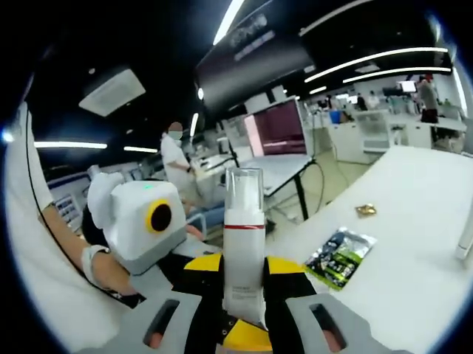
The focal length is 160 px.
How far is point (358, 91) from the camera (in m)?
3.115
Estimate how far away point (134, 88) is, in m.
1.563
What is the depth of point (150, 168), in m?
3.835
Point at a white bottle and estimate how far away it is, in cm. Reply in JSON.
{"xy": [244, 234], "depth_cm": 9.4}
